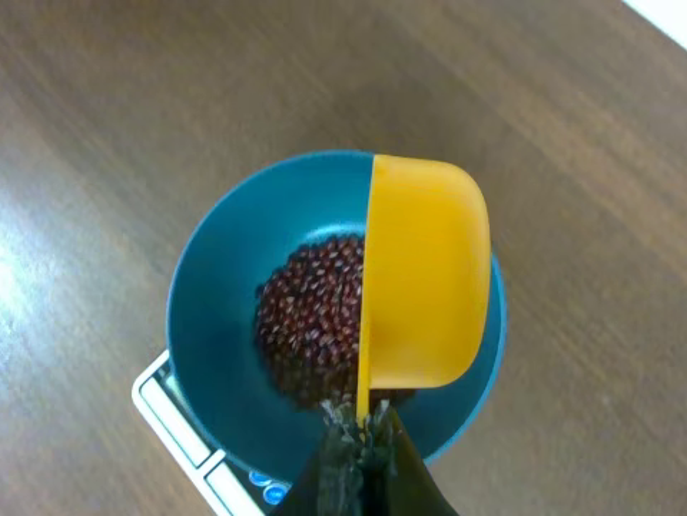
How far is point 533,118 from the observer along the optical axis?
35.0 cm

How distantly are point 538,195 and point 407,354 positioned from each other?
10.77 inches

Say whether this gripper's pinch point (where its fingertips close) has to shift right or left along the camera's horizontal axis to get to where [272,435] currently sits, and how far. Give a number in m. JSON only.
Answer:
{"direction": "left", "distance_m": 0.043}

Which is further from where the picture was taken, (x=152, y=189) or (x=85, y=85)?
(x=85, y=85)

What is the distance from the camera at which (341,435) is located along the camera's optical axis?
0.08 meters

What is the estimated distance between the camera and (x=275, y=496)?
0.953 ft

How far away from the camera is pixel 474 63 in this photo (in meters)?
0.37

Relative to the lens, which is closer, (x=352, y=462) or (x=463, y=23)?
(x=352, y=462)

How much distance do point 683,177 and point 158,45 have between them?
17.11 inches

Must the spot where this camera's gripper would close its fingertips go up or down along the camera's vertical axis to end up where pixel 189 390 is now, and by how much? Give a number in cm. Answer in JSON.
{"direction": "down", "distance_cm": 3.1}

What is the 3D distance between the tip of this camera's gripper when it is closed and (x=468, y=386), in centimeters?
14.9

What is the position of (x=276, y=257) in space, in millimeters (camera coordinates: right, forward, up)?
(-42, 302, 0)

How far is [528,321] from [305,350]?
155mm

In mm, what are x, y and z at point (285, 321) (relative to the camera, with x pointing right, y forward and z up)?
(-35, 292, -40)

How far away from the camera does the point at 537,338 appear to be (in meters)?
0.31

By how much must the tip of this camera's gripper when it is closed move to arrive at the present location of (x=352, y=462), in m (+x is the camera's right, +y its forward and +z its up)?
(-0.004, -0.023, 0.003)

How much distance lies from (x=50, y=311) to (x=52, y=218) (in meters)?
0.07

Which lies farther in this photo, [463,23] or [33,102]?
[33,102]

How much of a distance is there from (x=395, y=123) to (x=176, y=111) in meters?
0.18

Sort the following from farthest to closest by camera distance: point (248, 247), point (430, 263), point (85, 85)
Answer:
point (85, 85) → point (248, 247) → point (430, 263)

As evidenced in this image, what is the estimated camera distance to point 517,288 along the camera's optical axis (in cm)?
32.1

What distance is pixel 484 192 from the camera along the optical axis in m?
0.34

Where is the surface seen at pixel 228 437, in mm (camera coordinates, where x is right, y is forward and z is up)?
(-56, 229, -87)

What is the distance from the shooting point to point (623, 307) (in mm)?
310

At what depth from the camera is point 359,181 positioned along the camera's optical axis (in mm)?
264

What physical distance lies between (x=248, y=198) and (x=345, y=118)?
144 mm

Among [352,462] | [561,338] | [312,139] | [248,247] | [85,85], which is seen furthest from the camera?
[85,85]
